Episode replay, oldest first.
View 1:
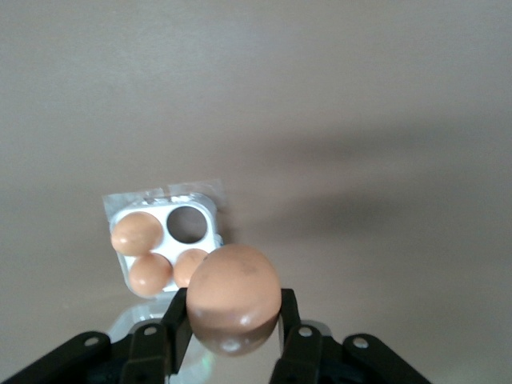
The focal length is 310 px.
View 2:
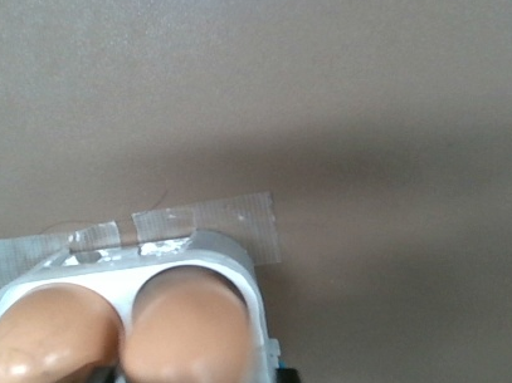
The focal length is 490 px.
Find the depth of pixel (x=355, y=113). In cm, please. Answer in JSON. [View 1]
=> {"estimate_cm": 29.7}
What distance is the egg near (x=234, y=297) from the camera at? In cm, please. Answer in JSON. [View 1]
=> {"estimate_cm": 13.4}
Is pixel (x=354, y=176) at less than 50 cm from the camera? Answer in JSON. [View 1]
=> {"estimate": true}
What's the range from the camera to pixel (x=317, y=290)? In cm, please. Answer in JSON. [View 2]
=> {"estimate_cm": 20.7}
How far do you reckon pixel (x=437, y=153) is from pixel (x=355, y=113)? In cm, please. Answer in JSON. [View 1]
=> {"estimate_cm": 9.3}
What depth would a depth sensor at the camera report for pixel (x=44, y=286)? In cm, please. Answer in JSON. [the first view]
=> {"estimate_cm": 36.8}
